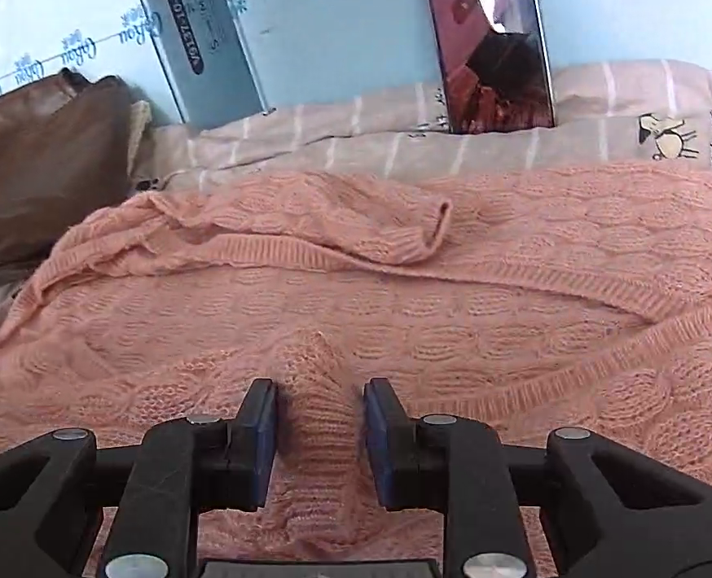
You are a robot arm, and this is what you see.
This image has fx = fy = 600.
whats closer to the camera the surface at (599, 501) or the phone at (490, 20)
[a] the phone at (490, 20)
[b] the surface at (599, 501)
[b]
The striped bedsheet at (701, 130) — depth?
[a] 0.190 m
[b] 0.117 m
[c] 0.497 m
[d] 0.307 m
[d]
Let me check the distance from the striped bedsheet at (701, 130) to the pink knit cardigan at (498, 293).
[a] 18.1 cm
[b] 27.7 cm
[a]
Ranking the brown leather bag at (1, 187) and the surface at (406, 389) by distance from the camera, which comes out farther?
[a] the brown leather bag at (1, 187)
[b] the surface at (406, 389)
[a]
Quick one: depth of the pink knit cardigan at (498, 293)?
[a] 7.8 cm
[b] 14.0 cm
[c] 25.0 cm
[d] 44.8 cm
[c]
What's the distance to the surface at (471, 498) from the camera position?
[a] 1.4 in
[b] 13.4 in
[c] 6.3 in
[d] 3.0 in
[d]
